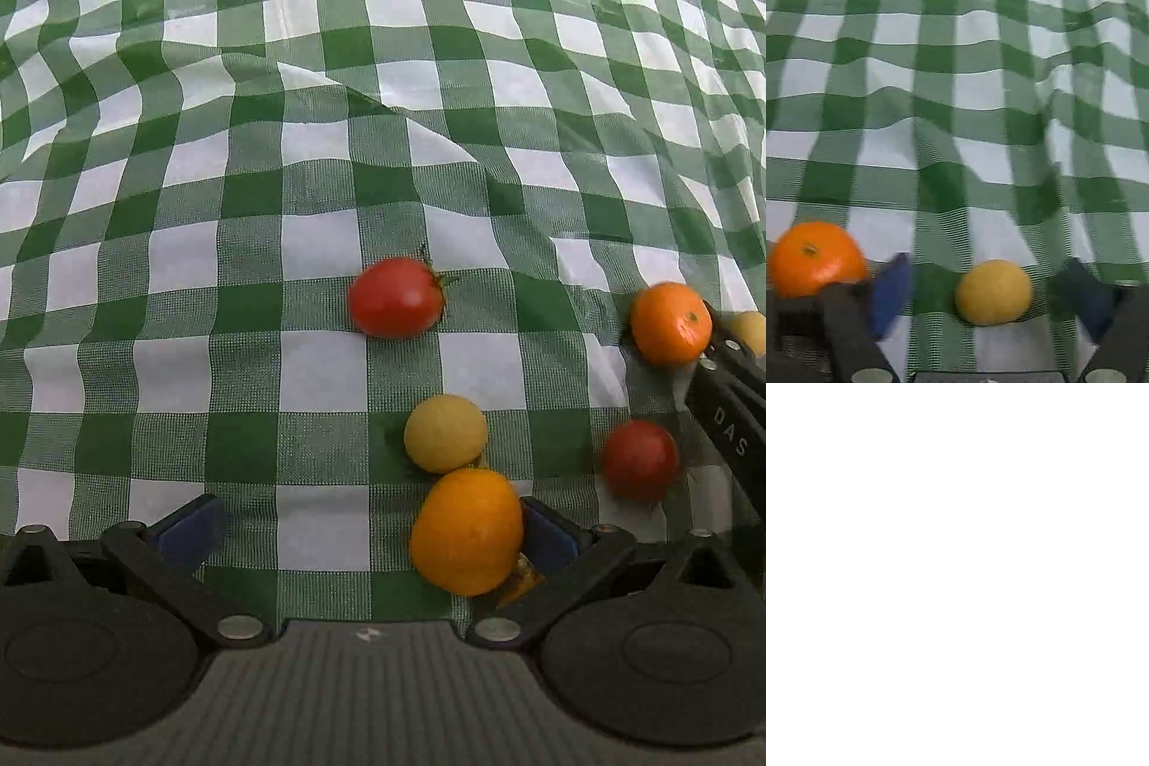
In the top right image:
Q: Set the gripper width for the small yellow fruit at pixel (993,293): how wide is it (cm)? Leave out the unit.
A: 3.0
